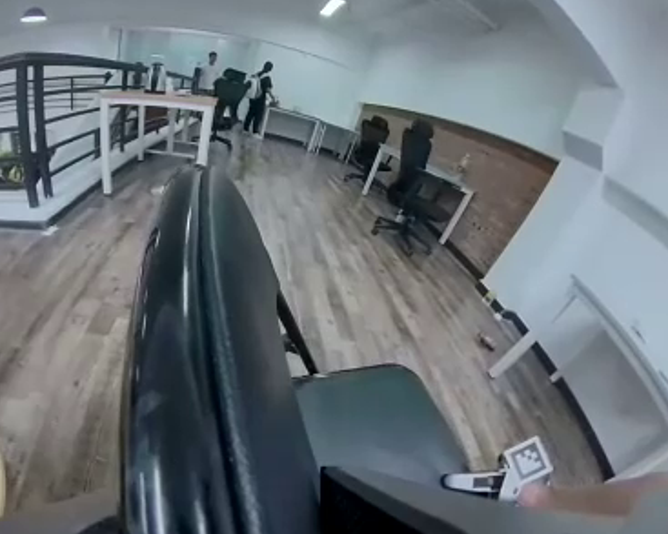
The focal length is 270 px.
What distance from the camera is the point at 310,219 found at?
2554mm

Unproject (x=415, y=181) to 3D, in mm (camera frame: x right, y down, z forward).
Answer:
(751, -787, 2598)

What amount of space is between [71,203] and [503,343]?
10.904 ft

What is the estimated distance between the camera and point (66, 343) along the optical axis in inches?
27.34

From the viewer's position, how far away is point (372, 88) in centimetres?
590.1

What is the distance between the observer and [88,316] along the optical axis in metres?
0.836

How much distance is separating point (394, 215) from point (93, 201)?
3354 millimetres

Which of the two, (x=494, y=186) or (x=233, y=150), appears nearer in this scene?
(x=494, y=186)

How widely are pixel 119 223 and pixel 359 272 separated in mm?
1665

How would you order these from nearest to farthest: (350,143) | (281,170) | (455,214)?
(455,214)
(281,170)
(350,143)

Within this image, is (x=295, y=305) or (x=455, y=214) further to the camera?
(x=455, y=214)

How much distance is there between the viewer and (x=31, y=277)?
2.779ft

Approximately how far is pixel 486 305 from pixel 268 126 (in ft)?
19.210

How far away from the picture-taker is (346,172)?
547.4 centimetres

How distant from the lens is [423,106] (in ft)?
14.143

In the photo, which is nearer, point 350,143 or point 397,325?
point 397,325

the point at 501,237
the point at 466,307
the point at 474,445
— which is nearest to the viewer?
the point at 474,445

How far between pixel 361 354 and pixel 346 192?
307.5 centimetres

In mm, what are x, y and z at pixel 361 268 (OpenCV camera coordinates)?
(198, 11, 2054)

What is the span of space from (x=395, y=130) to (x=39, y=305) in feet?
17.694

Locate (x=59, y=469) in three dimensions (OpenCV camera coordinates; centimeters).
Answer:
(-74.3, 52.6, 37.5)

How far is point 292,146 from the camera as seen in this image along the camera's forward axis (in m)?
6.170

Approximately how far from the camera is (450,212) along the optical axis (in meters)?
3.523
